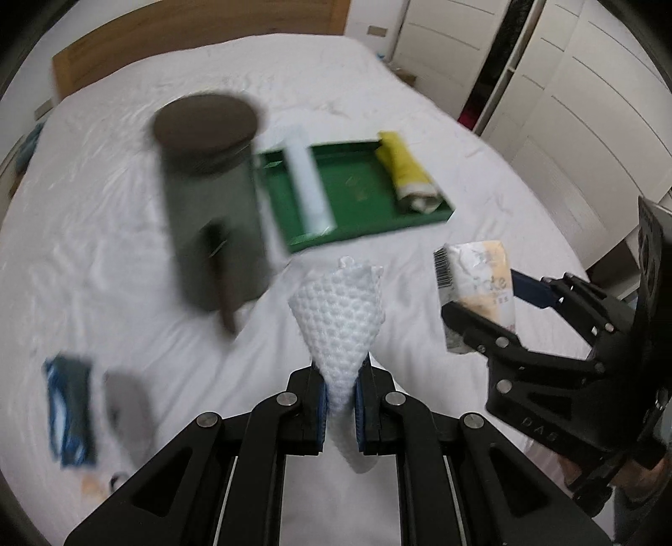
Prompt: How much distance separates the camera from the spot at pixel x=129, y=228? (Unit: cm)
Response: Roughly 31.1 cm.

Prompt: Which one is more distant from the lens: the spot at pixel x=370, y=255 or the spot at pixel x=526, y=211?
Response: I'd go with the spot at pixel x=526, y=211.

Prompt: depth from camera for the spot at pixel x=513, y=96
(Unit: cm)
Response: Approximately 81.5 cm.

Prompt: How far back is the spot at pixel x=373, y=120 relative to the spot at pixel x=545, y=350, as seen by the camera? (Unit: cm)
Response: Depth difference is 23.4 cm.

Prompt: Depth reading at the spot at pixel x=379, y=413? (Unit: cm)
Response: The spot at pixel x=379, y=413 sits about 7.4 cm away.

